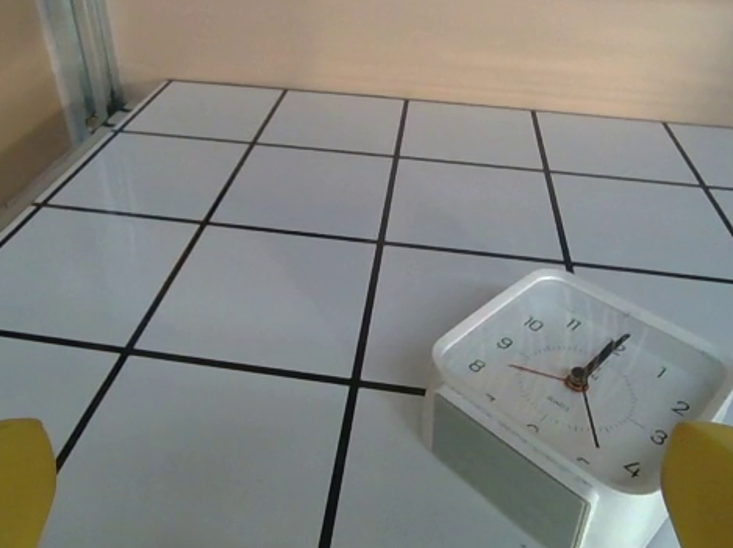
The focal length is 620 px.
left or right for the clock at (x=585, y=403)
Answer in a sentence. Pretty sure it's right.
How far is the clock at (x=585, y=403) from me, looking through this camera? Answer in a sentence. Its depth is about 20.5 cm.
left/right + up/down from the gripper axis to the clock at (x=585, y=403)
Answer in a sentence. It's 7.8 cm to the right and 7.1 cm down in the gripper's frame.
